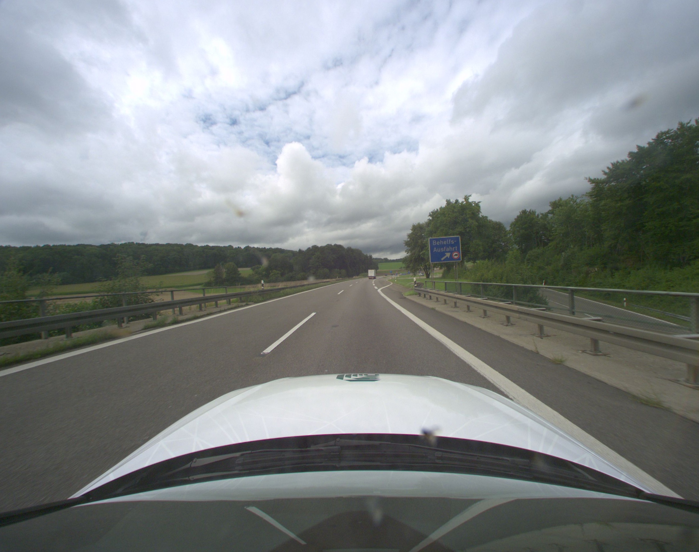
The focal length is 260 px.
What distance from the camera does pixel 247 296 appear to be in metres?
16.0

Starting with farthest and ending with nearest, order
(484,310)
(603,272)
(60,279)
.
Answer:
(603,272)
(60,279)
(484,310)

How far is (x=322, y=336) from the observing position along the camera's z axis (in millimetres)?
6500

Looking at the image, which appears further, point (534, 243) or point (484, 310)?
point (534, 243)

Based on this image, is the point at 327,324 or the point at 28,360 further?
the point at 327,324

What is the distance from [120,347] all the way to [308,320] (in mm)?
4859

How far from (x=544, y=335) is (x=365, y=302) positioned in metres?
10.1

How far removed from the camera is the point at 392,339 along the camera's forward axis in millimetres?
6204

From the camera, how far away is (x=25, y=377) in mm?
4061

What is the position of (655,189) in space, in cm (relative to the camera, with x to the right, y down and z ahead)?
(3338, -933, 2899)

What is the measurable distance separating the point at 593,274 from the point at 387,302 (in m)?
41.2

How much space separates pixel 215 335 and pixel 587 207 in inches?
2289

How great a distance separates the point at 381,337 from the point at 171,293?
947 cm

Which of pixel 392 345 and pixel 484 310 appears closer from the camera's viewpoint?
pixel 392 345

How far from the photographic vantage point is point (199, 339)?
20.9ft

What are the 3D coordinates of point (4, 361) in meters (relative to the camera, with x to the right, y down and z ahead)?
(-6.07, 1.48, 4.54)

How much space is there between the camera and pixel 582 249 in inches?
1764

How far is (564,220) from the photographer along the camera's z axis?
47258 mm

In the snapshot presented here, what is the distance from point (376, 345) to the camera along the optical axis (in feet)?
18.4

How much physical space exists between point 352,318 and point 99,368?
644cm

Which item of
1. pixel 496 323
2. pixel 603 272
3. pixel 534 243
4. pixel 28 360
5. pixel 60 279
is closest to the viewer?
pixel 28 360

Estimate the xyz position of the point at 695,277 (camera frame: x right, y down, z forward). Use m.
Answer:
(34.24, 0.29, 26.23)

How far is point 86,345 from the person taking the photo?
5823 mm
